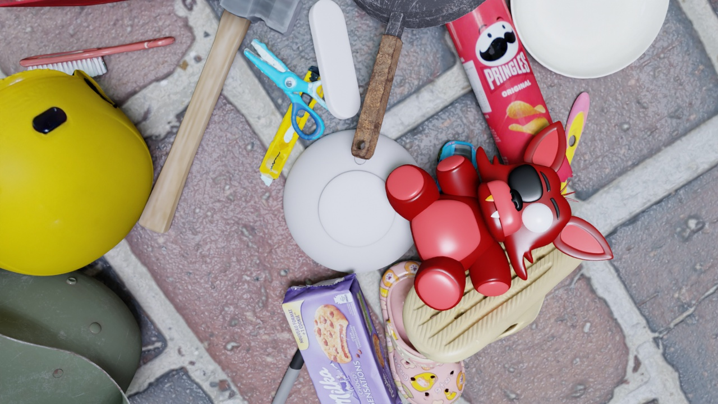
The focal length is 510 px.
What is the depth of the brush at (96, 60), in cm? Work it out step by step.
Edge pixels: (19, 64), (174, 41)
Real size across the view ≈ 17.9 cm
Apparent size = √((174 - 19)² + (64 - 41)²) = 157 px
Distance = focal length · real size / apparent size = 510 · 17.9 / 157 = 58.1 cm
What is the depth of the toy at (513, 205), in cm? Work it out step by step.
Edge pixels: (415, 292), (602, 235)
Real size across the view ≈ 20.5 cm
Apparent size = √((602 - 415)² + (292 - 235)²) = 195 px
Distance = focal length · real size / apparent size = 510 · 20.5 / 195 = 53.6 cm
